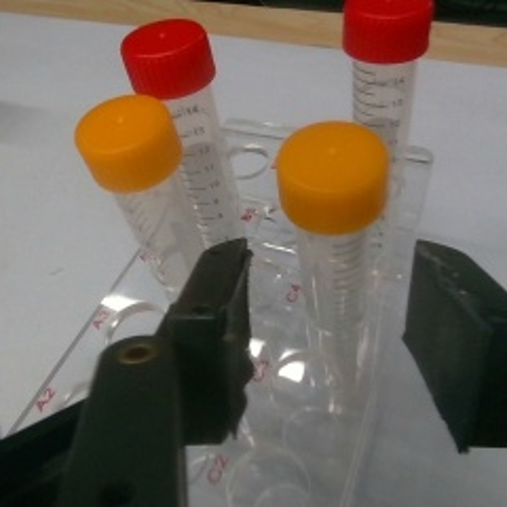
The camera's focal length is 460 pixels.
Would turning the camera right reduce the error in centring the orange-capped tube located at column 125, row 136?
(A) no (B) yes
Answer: (A)
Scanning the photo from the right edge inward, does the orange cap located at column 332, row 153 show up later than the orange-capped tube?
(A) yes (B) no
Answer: (B)
